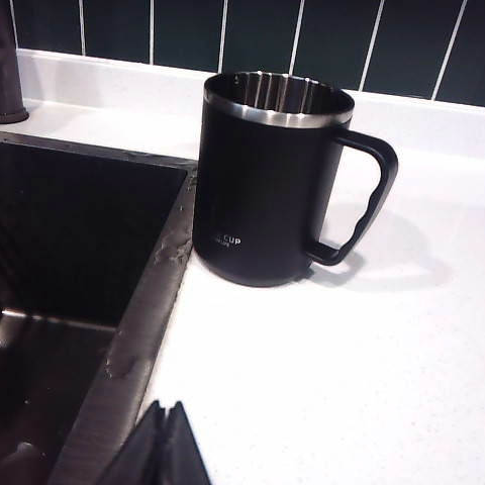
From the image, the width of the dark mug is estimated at 106 millimetres.
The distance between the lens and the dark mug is 230 millimetres.
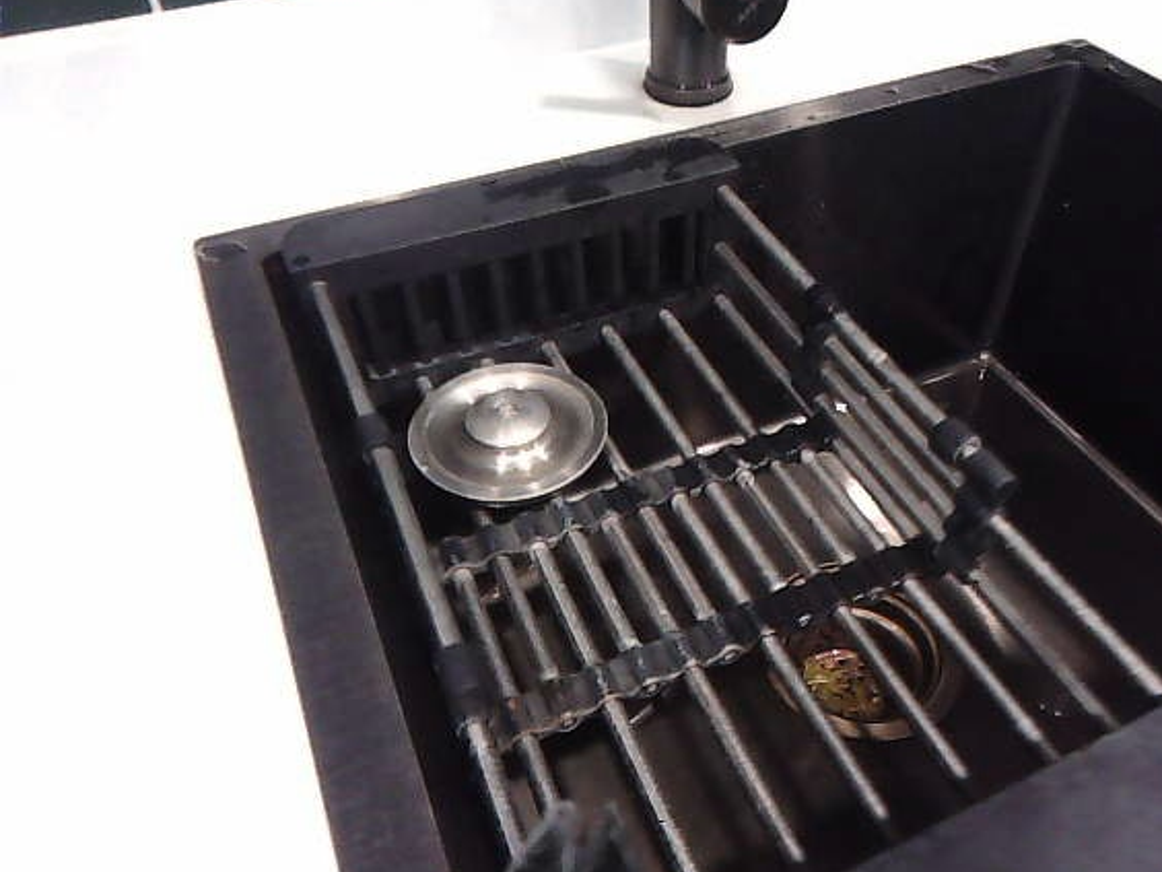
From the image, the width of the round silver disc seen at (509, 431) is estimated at 86 millimetres.
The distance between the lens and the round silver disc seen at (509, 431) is 401 millimetres.
